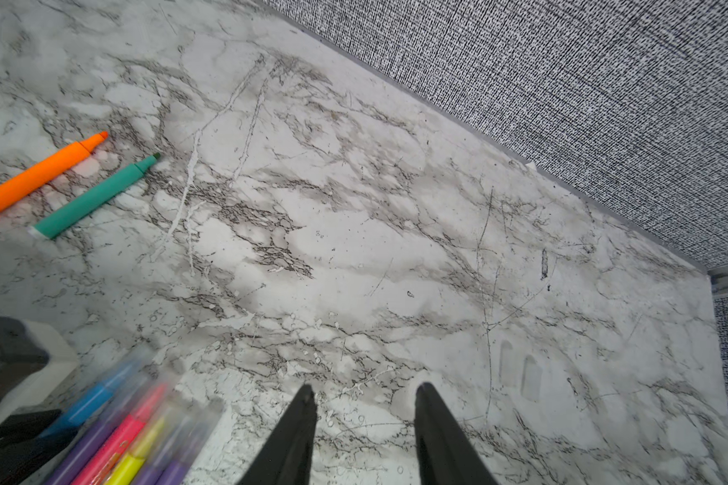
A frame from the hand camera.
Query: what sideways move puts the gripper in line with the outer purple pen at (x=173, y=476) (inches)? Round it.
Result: Just about 6in left.
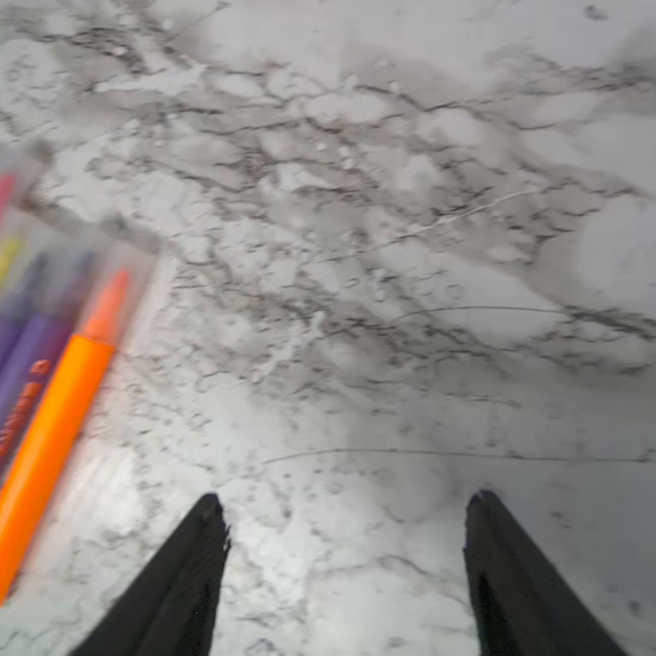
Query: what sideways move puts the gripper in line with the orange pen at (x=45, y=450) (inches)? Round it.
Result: Just about 4in left.
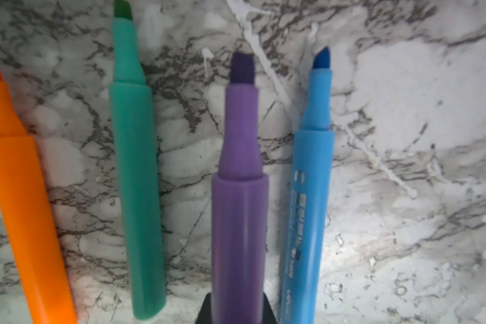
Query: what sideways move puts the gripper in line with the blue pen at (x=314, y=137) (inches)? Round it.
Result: Just about 1in right.
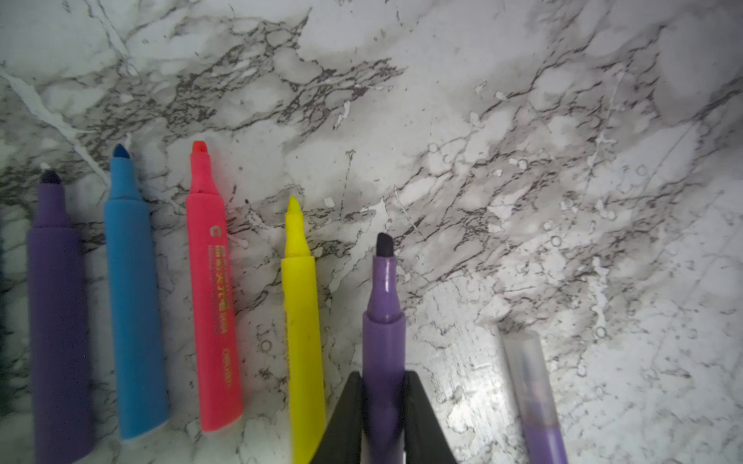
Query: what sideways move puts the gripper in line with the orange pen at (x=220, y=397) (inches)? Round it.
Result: Just about 3in left.
